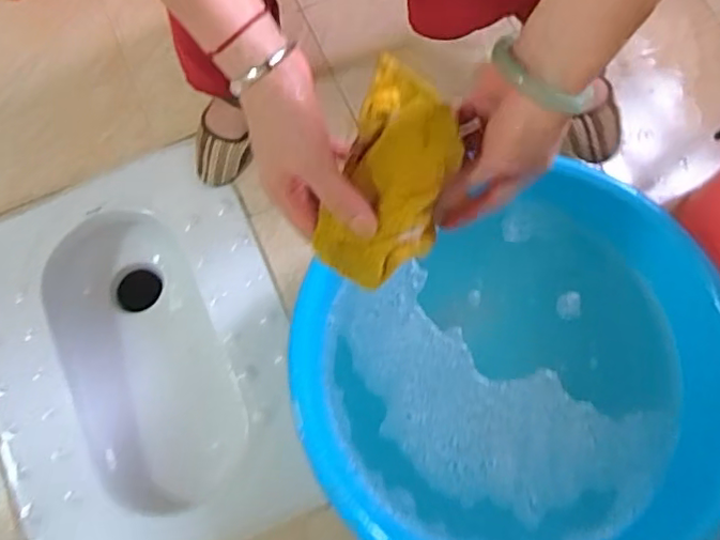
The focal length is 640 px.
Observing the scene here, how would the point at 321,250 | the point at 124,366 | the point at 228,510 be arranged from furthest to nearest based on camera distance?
the point at 124,366
the point at 228,510
the point at 321,250

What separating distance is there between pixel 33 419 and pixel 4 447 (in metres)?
0.05

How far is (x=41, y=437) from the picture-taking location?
845 millimetres

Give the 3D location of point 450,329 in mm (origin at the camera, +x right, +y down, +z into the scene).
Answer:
(109, 71, 818)

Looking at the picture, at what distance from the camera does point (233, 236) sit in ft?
3.06

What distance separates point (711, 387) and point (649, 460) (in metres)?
0.11

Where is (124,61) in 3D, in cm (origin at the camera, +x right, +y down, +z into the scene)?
(-38.0, -33.6, 96.5)

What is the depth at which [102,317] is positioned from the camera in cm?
98.9

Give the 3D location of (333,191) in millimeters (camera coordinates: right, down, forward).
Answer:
(-17, -48, 384)

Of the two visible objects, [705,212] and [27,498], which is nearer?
[27,498]

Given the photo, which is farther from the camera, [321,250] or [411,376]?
[411,376]

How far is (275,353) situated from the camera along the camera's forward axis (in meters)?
0.90

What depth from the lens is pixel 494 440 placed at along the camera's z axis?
79.0 cm

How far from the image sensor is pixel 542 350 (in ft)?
2.71

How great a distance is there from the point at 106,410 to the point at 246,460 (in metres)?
0.22

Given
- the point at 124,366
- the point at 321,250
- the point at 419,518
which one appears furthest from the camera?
the point at 124,366

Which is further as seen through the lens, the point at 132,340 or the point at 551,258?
the point at 132,340

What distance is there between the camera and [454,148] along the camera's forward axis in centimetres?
40.5

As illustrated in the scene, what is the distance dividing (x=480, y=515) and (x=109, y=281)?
0.66m

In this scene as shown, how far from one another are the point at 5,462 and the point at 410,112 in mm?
753

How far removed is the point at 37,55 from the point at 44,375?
1.685ft

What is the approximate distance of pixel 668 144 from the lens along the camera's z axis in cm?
105.2

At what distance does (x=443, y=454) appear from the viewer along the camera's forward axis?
2.573ft
